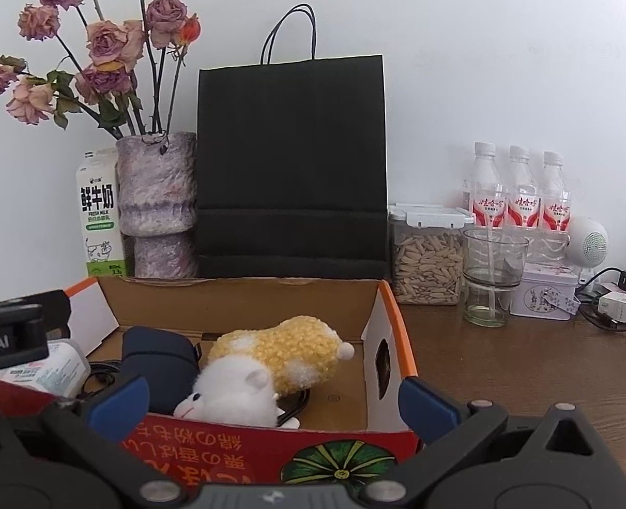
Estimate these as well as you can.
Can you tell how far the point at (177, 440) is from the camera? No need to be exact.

approx. 17 centimeters

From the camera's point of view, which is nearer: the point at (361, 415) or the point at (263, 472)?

the point at (263, 472)

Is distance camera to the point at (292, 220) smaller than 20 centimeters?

no

